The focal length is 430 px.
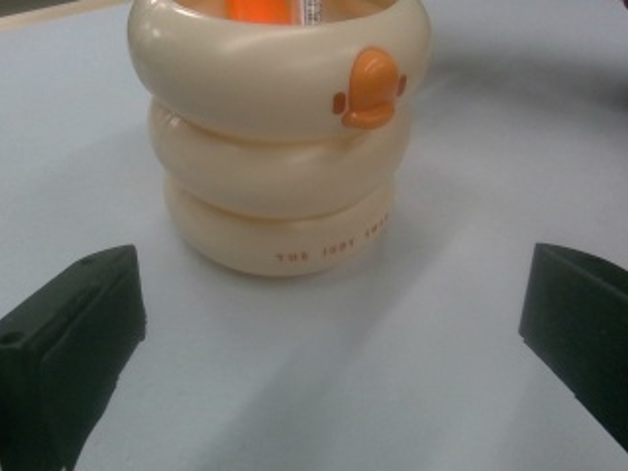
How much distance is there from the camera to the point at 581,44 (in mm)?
377

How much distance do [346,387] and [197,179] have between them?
88 millimetres

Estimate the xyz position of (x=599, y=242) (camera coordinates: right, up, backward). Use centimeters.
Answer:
(13.4, -0.3, -20.7)

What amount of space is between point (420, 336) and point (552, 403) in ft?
0.16

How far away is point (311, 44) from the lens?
11.0 centimetres

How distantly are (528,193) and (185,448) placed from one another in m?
0.20

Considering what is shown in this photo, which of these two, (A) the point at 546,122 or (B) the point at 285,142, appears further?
(A) the point at 546,122

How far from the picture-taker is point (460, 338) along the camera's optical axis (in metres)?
0.17

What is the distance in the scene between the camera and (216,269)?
180 mm

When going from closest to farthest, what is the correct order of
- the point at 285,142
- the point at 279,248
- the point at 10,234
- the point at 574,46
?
the point at 285,142 → the point at 279,248 → the point at 10,234 → the point at 574,46

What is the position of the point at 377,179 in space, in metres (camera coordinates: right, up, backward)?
(0.022, 0.019, -0.150)

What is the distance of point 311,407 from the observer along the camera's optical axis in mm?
143

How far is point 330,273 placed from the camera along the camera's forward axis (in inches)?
7.20

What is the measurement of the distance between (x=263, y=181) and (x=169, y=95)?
0.04 m

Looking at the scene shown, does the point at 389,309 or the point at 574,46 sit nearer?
the point at 389,309

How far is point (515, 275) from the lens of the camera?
0.621 feet

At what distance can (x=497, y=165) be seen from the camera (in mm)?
245

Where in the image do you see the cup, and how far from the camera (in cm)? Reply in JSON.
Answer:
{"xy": [281, 128], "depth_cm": 11.9}
